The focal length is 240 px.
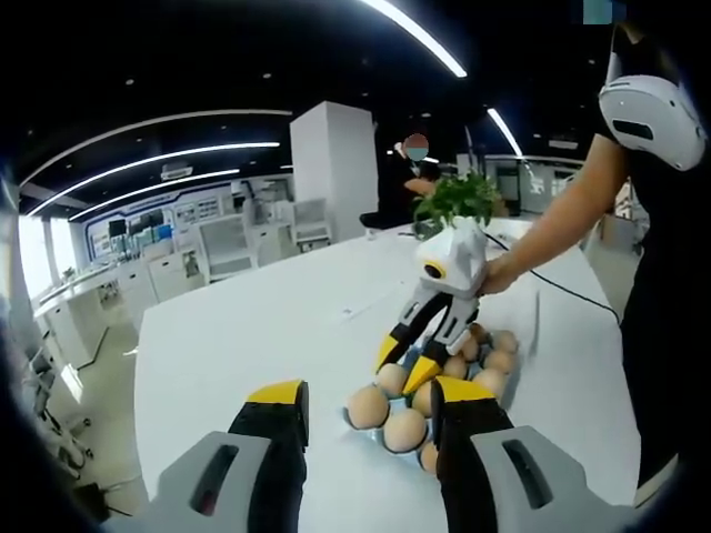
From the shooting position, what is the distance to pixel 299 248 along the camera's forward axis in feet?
9.199

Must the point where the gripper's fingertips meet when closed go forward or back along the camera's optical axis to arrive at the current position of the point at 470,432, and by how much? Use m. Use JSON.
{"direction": "back", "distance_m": 0.067}

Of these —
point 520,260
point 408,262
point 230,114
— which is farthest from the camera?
point 230,114

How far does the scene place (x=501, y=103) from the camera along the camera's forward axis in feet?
9.208

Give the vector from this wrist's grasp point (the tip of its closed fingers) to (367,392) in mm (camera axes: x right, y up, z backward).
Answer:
(6, -76, -98)

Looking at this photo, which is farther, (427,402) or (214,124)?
(214,124)

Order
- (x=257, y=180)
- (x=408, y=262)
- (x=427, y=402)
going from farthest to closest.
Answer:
(x=257, y=180) → (x=408, y=262) → (x=427, y=402)

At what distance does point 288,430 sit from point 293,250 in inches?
112.47

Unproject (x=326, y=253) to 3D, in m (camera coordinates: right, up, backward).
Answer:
(-0.165, 0.075, -1.018)

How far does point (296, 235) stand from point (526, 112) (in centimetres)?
461.0

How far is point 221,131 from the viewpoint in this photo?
3.230 m

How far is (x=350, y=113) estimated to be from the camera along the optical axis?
10.139 feet

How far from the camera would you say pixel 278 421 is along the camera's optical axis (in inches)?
2.63

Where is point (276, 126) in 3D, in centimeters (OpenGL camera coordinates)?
(-170.0, 280.0, -370.2)

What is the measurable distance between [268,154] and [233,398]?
637.5 cm

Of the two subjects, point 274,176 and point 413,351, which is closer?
point 413,351

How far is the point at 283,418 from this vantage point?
0.227 ft

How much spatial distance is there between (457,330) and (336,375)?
186 millimetres

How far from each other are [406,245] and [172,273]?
214.8cm

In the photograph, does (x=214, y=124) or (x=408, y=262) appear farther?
(x=214, y=124)

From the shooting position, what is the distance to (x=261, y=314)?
0.515 meters

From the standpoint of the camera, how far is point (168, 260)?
1.674 m

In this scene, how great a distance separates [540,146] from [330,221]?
17.851 feet

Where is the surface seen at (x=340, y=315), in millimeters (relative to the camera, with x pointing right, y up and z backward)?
(-50, -95, -490)

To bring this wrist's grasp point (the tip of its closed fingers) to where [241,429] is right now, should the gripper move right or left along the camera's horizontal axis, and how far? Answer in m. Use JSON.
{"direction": "left", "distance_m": 0.038}

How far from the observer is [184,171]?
172.36 inches

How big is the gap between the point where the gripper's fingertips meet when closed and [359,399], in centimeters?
12.1
